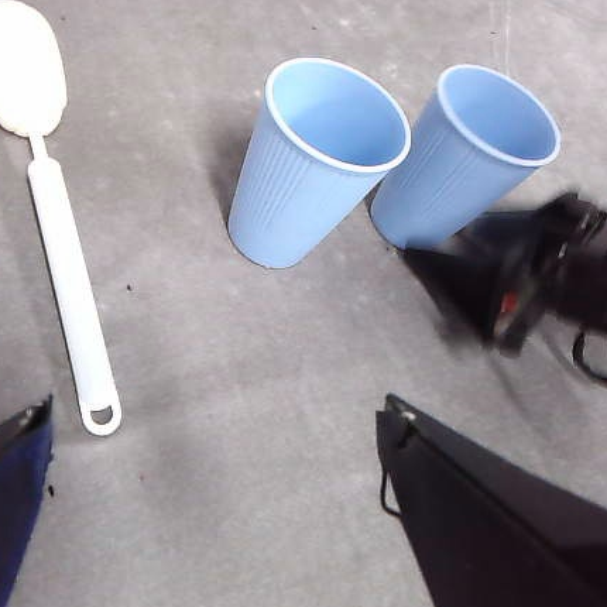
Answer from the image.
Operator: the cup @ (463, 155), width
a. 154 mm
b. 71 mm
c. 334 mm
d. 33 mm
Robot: b. 71 mm
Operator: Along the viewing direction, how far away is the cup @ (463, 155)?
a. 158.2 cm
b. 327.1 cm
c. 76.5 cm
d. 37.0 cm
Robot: d. 37.0 cm
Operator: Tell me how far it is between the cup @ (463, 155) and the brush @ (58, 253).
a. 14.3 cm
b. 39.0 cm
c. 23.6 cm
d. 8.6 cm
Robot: c. 23.6 cm
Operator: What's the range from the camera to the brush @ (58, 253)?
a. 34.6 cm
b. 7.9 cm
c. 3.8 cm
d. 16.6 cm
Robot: a. 34.6 cm
